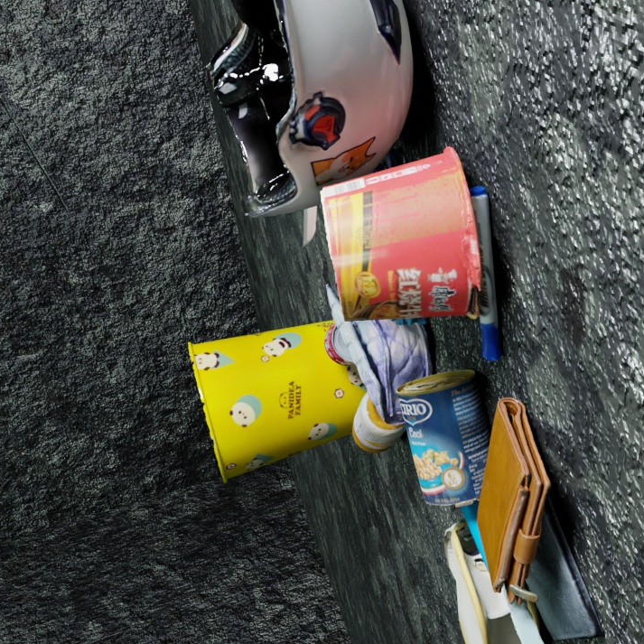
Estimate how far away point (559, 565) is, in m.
0.678
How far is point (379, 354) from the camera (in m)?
0.925
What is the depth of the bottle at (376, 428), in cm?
111.4
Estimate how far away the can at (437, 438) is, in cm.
77.1
